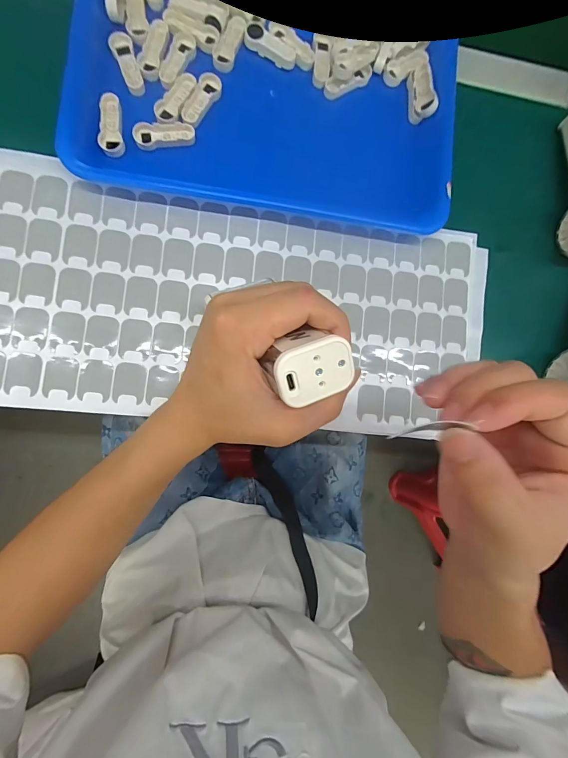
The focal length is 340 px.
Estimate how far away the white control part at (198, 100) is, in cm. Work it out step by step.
Opposite edges: (216, 75), (187, 124)
Real size ≈ 5.0 cm
Size in the image = sqrt((216 - 187)^2 + (124 - 75)^2) = 57 px
Distance from the camera = focal length * real size / size in the image = 340 * 5.0 / 57 = 29.8 cm
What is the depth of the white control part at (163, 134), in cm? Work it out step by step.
Opposite edges: (132, 136), (195, 135)
Real size ≈ 5.5 cm
Size in the image = sqrt((195 - 132)^2 + (136 - 135)^2) = 63 px
Distance from the camera = focal length * real size / size in the image = 340 * 5.5 / 63 = 29.7 cm
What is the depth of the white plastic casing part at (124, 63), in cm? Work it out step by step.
Opposite edges: (115, 32), (142, 95)
Real size ≈ 6.0 cm
Size in the image = sqrt((142 - 115)^2 + (95 - 32)^2) = 69 px
Distance from the camera = focal length * real size / size in the image = 340 * 6.0 / 69 = 29.6 cm
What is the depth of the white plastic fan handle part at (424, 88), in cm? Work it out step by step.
Opposite edges: (422, 60), (426, 119)
Real size ≈ 5.6 cm
Size in the image = sqrt((426 - 422)^2 + (119 - 60)^2) = 59 px
Distance from the camera = focal length * real size / size in the image = 340 * 5.6 / 59 = 32.3 cm
